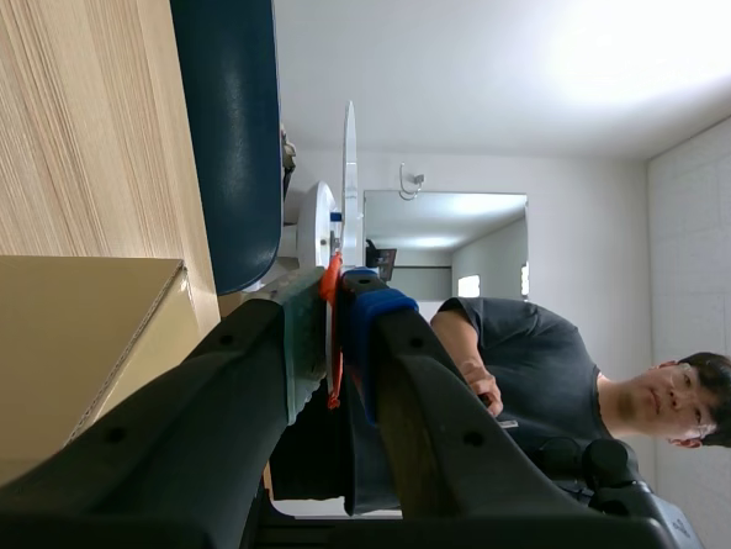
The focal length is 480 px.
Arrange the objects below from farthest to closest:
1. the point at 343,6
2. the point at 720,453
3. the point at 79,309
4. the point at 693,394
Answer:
the point at 720,453
the point at 343,6
the point at 693,394
the point at 79,309

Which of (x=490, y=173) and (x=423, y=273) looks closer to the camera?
(x=490, y=173)

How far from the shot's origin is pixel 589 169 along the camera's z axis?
8.575ft

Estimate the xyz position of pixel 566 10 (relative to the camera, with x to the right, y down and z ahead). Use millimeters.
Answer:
(624, -820, 1459)

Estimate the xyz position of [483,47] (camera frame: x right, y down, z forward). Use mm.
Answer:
(419, -803, 1681)

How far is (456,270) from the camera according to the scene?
3.620 m

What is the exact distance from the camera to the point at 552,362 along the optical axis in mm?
1049

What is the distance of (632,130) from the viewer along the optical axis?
2243 mm

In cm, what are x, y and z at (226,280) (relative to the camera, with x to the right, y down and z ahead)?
(-17.6, 0.8, 61.8)

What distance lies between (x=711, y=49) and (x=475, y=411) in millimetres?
2091

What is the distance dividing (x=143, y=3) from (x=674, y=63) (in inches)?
76.16

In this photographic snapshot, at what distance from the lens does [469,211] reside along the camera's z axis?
2838mm

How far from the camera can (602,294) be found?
8.374 feet

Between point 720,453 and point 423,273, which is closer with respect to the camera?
point 720,453

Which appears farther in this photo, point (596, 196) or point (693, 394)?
point (596, 196)

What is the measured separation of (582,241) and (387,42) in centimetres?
156.1

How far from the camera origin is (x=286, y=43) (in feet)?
5.637

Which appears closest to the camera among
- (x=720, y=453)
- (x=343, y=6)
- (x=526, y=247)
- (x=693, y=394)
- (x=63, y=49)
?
(x=63, y=49)

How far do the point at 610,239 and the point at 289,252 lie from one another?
1.731m

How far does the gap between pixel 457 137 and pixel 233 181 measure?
2.039 meters

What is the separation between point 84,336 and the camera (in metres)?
0.160

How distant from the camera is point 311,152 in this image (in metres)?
2.662

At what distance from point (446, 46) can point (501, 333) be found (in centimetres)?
112.6
